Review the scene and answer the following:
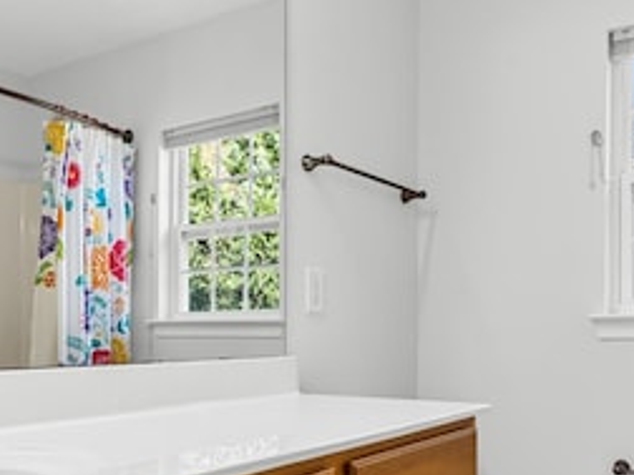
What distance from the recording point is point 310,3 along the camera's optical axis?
7.64 ft

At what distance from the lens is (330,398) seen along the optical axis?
206cm

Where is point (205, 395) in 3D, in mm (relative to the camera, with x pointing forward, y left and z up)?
(1853, 264, -375)

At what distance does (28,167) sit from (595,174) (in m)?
1.74

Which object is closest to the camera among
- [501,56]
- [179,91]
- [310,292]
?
[179,91]

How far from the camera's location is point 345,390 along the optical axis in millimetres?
2402

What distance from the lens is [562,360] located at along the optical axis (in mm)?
2542

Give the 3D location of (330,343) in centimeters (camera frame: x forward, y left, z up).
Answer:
(233, -4, -31)

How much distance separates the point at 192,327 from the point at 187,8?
0.74m

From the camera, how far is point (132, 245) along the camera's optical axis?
5.81ft

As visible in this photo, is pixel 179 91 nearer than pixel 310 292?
Yes

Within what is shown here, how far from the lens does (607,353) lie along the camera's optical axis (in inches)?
97.4

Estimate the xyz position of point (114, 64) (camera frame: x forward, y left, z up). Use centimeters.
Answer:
(172, 43, 36)

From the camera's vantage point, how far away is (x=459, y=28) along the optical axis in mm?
2861

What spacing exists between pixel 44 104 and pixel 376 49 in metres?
1.35

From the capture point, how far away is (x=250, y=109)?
207 centimetres

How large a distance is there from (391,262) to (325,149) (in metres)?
0.53

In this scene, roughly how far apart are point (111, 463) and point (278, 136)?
122cm

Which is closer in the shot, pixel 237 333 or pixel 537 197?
pixel 237 333

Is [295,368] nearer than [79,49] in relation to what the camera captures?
No

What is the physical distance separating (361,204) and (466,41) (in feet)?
2.46

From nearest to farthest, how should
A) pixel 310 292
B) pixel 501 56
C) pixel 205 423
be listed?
1. pixel 205 423
2. pixel 310 292
3. pixel 501 56

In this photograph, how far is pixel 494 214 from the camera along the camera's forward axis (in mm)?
2713
